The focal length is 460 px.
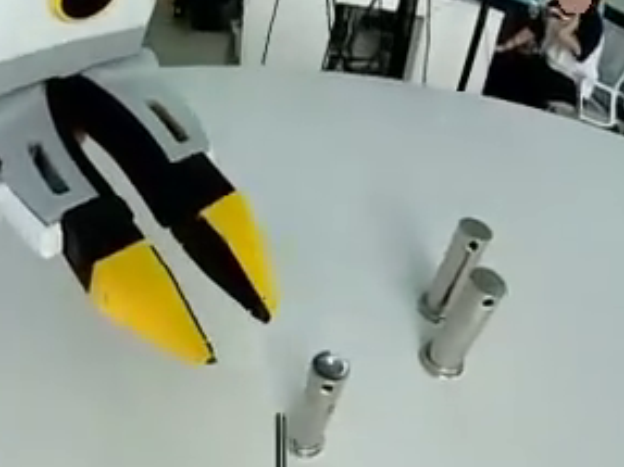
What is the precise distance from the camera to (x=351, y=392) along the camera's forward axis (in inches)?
8.77

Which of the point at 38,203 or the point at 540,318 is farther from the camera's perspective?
the point at 540,318

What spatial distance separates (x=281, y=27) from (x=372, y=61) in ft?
2.550

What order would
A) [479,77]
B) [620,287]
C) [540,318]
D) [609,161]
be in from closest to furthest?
[540,318], [620,287], [609,161], [479,77]

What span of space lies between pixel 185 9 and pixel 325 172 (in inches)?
145.39

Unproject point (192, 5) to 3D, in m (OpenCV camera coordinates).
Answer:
(-0.904, -1.913, 3.372)

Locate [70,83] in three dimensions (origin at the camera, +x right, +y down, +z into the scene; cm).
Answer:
(-9.7, -6.7, 16.7)

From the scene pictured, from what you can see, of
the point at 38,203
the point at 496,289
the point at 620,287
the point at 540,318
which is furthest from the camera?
the point at 620,287

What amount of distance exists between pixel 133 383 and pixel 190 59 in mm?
2902

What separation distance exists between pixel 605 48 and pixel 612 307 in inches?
101.91

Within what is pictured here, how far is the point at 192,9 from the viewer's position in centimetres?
339.5

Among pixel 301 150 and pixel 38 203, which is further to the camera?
pixel 301 150

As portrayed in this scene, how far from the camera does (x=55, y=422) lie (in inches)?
7.09

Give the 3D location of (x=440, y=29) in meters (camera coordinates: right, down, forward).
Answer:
(0.596, -0.943, 1.904)

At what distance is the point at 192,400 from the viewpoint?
204 mm

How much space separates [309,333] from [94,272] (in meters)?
0.140

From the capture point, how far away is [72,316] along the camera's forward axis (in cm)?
23.1

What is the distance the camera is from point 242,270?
0.165 metres

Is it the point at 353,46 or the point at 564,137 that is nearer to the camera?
the point at 564,137

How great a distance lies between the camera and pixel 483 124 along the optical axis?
1.805ft

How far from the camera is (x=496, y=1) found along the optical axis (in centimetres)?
163.7

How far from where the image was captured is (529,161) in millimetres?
492

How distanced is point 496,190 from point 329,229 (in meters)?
0.194
